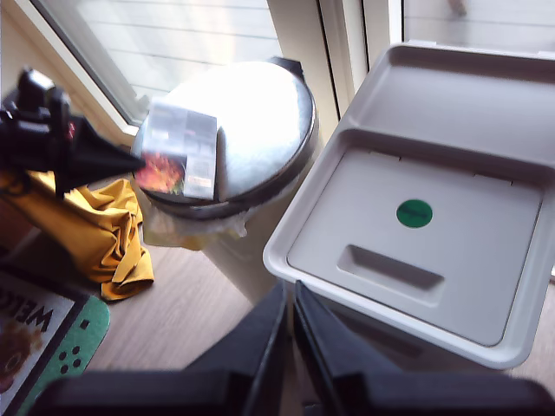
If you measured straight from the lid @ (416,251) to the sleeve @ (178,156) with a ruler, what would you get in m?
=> 0.331 metres
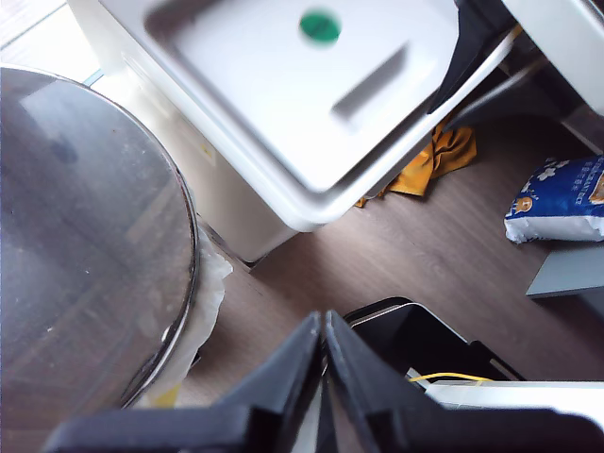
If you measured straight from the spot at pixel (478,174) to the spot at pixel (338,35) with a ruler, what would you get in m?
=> 0.929 metres
